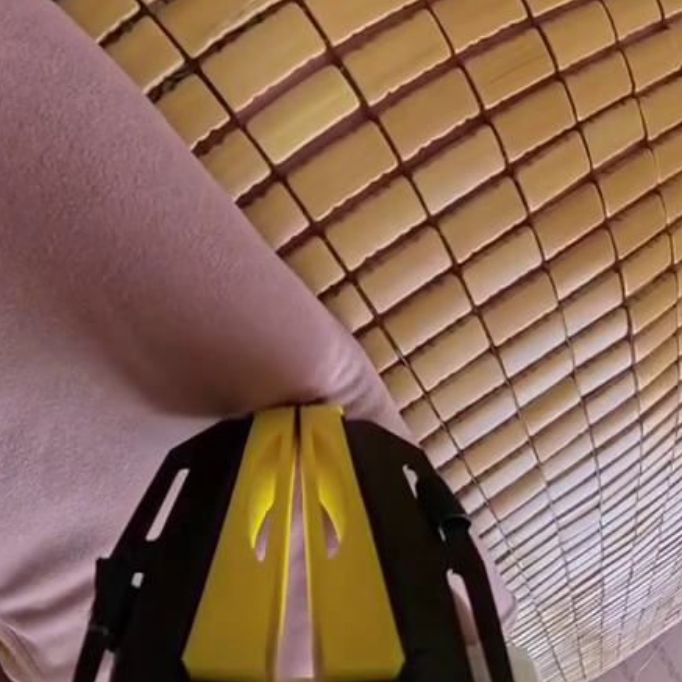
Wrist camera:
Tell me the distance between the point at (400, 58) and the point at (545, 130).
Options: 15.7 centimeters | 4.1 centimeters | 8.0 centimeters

8.0 centimeters

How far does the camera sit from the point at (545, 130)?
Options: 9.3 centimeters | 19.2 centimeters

19.2 centimeters

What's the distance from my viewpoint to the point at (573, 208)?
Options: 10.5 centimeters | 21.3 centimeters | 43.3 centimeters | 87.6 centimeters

21.3 centimeters

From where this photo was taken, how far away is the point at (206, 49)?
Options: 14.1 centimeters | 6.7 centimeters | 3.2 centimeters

14.1 centimeters

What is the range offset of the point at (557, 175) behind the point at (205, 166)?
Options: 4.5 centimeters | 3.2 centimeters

4.5 centimeters

